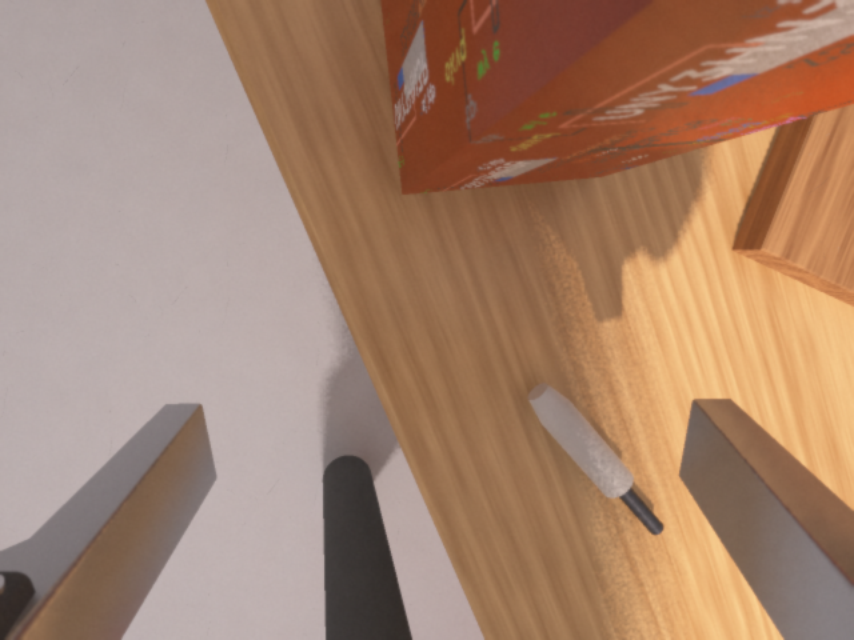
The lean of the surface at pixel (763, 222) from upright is 1 degree.
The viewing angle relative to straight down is 13 degrees.
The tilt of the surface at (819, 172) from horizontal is 0 degrees.
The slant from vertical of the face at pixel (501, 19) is 0 degrees.
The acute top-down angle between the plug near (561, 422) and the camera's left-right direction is 48 degrees.
